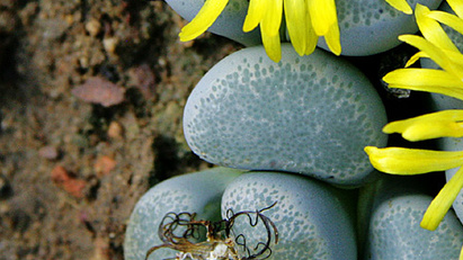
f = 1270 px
1. Sanity check: how long is the speckled succulent leaf seen at (286,116) really?
2.1 centimeters
